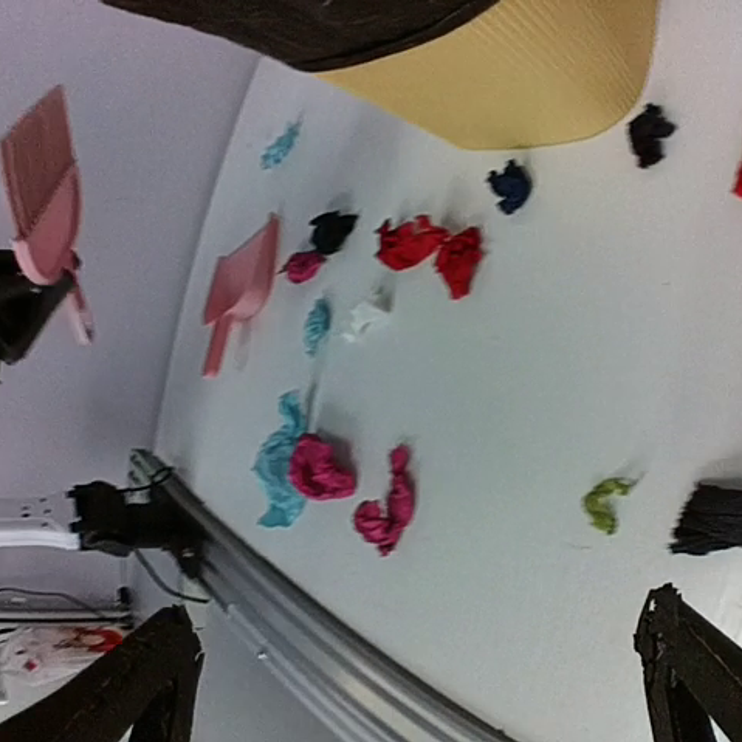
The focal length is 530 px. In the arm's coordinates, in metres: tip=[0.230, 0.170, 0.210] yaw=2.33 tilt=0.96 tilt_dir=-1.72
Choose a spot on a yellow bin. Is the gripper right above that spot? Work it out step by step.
Yellow bin: pixel (536, 73)
Spot straight below the gripper: (684, 539)
Gap right in the picture ≈ -0.023 m
Gap up in the picture ≈ 0.259 m
Picture right, in the arm's axes = (cos(yaw), sin(yaw)) = (cos(2.33), sin(2.33)) = (-0.688, 0.725)
Picture up, in the arm's axes = (-sin(yaw), cos(yaw)) = (-0.725, -0.688)
Move = gap right · picture right + gap up · picture up = -0.023 · (-0.688, 0.725) + 0.259 · (-0.725, -0.688) = (-0.172, -0.195) m
Goal = tip + move = (0.230, 0.170) + (-0.172, -0.195) = (0.058, -0.025) m
Distance to move = √((-0.172)² + (-0.195)²) = 0.260 m
Lined up (within 0.02 m)? 0.260 ≥ 0.02, so no
